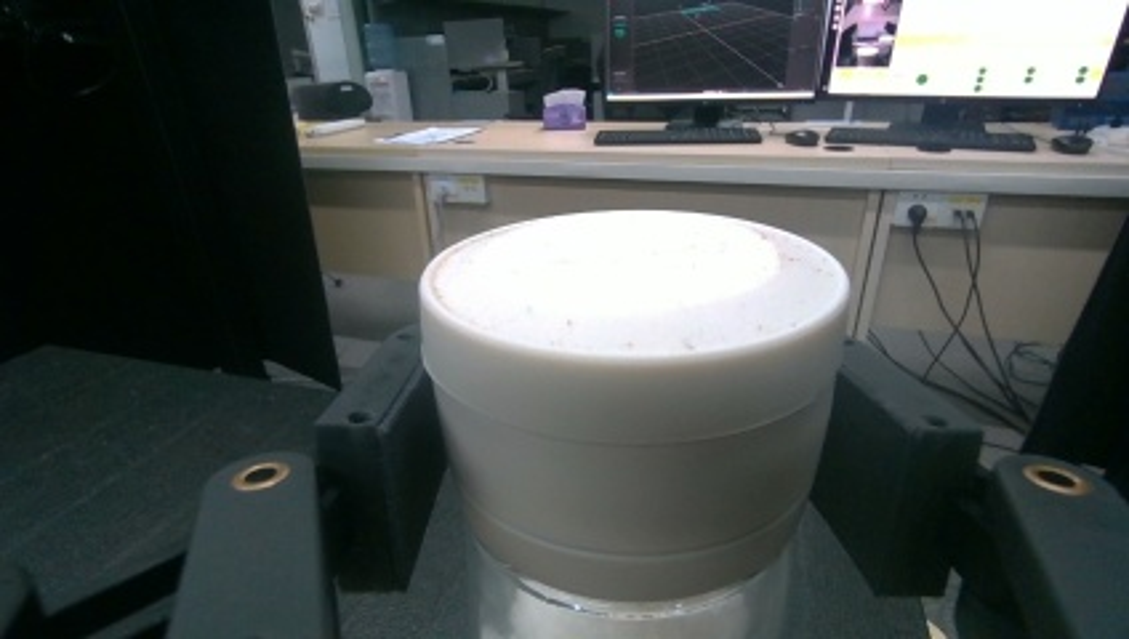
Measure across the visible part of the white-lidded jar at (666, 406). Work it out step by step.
True size: about 4.7 cm
Opposite edges: (440, 406), (829, 406)
Apparent size = 829 - 440 = 389 px
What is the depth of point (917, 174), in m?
1.23
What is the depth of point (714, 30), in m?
1.60
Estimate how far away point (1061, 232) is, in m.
1.21
